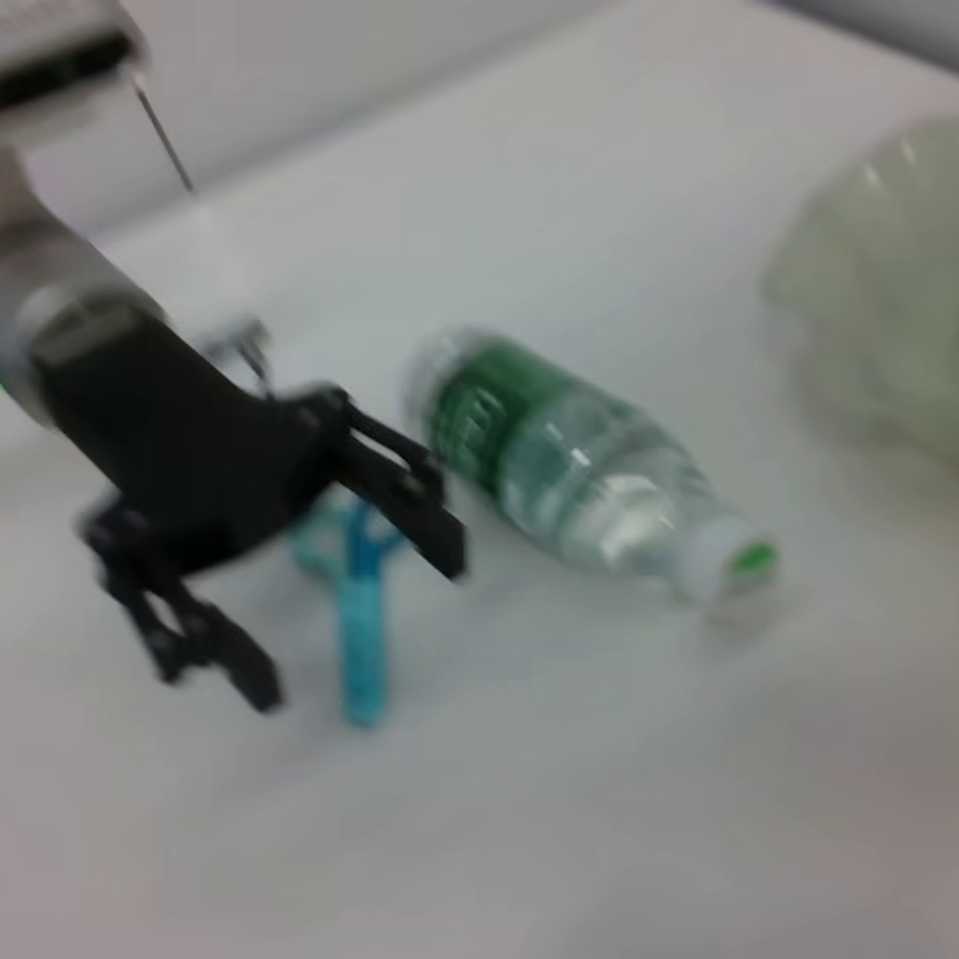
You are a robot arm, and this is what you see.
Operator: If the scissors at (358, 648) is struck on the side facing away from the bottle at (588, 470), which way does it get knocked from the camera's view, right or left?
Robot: Right
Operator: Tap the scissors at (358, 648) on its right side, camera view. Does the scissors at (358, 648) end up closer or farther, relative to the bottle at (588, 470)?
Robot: Farther
